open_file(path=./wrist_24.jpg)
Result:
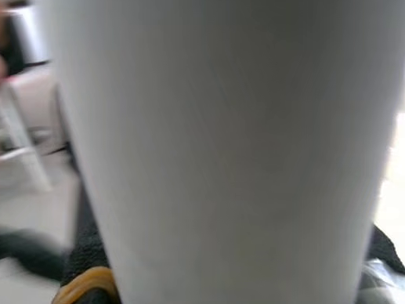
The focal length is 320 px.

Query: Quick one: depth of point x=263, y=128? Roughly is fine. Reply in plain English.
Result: 4 cm from the camera.
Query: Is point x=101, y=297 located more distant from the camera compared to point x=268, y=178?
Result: Yes.
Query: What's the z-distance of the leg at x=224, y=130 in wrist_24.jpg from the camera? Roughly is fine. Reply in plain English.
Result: The depth is 4 cm.
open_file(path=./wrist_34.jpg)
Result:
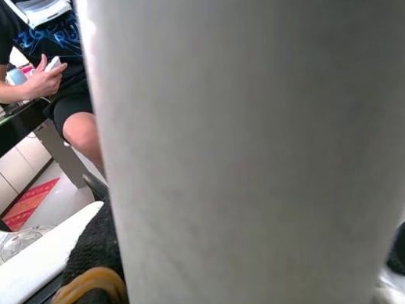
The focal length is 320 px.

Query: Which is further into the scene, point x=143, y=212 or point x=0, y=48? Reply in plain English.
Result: That's point x=0, y=48.
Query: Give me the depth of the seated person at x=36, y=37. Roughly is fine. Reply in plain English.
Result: 96 cm or so.
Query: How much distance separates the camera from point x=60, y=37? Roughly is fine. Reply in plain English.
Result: 99 cm or so.
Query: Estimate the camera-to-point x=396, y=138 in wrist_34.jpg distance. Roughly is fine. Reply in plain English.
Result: Maybe 5 cm.
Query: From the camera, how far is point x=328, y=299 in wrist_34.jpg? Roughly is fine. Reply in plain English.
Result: 6 cm or so.
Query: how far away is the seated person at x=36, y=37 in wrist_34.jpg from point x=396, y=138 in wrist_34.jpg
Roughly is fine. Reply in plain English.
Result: approx 113 cm
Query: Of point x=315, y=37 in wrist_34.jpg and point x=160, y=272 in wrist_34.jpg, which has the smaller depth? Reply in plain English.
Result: Point x=315, y=37 in wrist_34.jpg.
